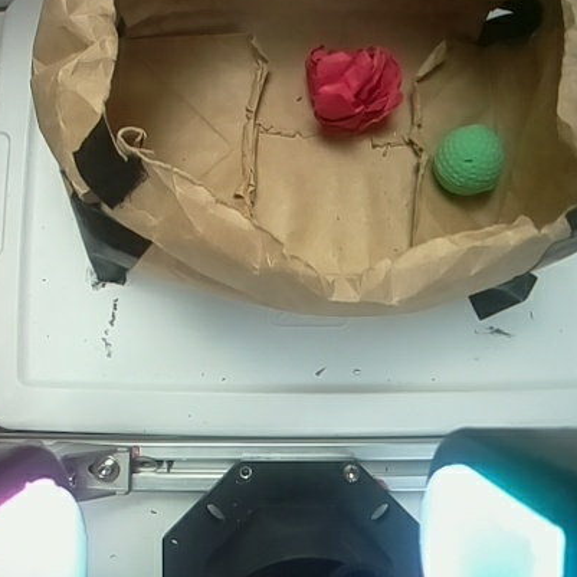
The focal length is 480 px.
[INFO] required jaw opening for the green ball (millimetres): 37
[INFO] the green ball z distance from camera (millimetres): 257
